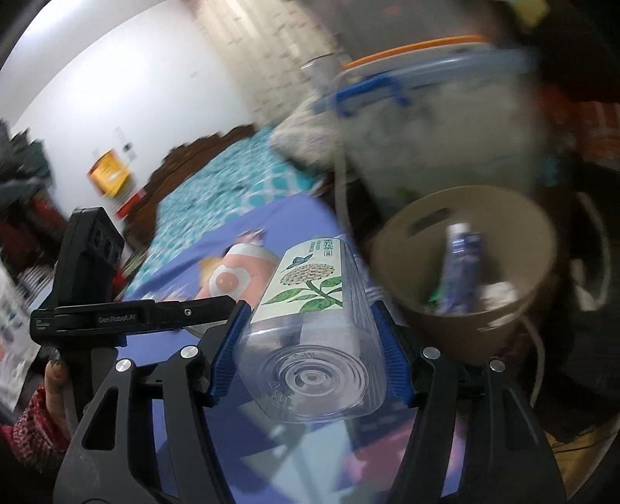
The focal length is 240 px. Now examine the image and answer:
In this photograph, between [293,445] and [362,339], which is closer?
[362,339]

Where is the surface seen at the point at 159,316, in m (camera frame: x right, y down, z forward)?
(-0.093, 0.041, 0.122)

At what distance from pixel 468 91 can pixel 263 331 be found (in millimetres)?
335

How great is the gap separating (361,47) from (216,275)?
46.7cm

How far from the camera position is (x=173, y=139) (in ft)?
6.360

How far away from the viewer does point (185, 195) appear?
6.045 ft

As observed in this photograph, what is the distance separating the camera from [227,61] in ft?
5.844

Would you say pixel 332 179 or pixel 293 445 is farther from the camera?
pixel 332 179

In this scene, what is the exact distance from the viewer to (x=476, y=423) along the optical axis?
46mm

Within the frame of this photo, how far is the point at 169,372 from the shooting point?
2.48 inches

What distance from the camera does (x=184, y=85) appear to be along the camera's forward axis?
5.879 feet

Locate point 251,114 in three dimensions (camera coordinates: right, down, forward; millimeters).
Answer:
(-637, -1444, 2233)

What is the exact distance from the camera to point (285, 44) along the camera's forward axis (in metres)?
1.130

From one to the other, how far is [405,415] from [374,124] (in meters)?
0.431

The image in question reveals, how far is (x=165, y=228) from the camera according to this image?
131.3 cm

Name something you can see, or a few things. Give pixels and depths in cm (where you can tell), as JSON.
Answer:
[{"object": "tan bin", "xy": [484, 248], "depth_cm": 28.4}, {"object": "clear plastic bottle", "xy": [314, 328]}]

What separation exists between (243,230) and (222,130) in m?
2.111

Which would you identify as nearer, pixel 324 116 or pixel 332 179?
pixel 324 116
